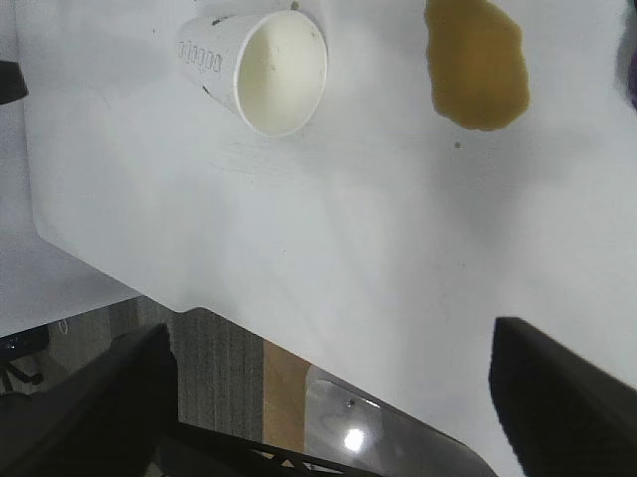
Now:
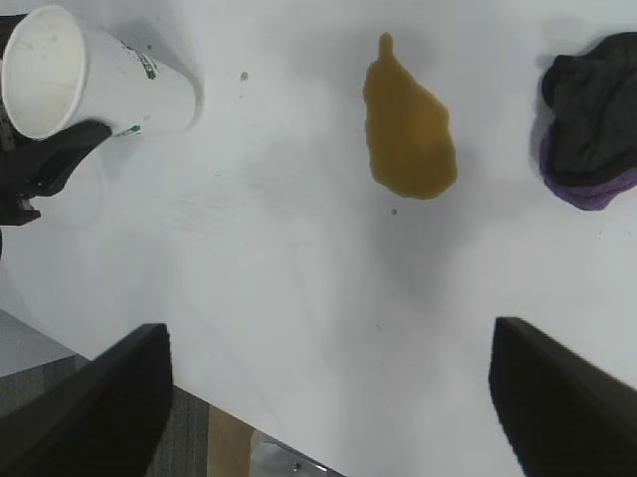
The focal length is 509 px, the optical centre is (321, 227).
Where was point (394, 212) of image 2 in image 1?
[457, 145]
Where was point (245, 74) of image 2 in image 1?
[295, 3]
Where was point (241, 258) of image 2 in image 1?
[295, 199]
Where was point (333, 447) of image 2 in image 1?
[391, 385]
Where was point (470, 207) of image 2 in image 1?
[543, 136]
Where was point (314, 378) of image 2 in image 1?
[370, 317]
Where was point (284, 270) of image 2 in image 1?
[339, 210]
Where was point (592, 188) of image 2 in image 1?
out of view
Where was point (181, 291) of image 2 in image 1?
[236, 233]
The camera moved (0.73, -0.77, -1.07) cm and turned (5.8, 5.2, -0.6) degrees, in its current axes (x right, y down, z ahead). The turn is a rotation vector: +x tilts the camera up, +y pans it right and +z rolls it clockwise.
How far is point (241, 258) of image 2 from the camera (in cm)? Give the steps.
In image 1: (295, 199)
Lens distortion: small
Without the rotation = (295, 199) rotated by (-5.8, -5.2, 0.6) degrees = (248, 250)
Shift in y = 250 - 258 = -8 px, too small to triangulate
Depth ≈ 43.1 cm
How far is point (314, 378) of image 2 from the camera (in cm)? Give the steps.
In image 1: (370, 317)
Lens distortion: small
Without the rotation = (370, 317) rotated by (-5.8, -5.2, 0.6) degrees = (323, 371)
Shift in x = 323 - 314 = 9 px, too small to triangulate
Depth ≈ 39.5 cm
